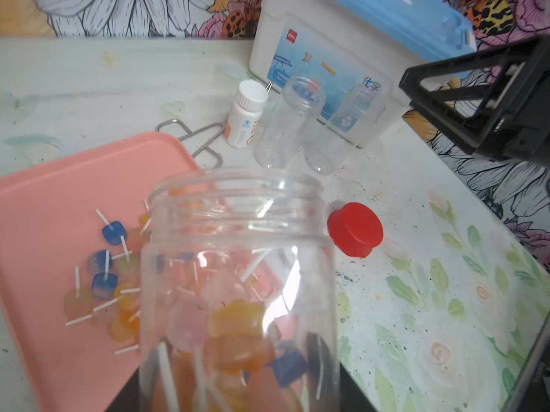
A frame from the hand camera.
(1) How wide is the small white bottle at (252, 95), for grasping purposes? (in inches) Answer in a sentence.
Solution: I'd put it at 1.6 inches.
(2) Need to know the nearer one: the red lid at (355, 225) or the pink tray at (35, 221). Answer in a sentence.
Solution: Pretty sure it's the pink tray.
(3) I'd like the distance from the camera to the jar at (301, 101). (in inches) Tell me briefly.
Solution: Roughly 11.5 inches.
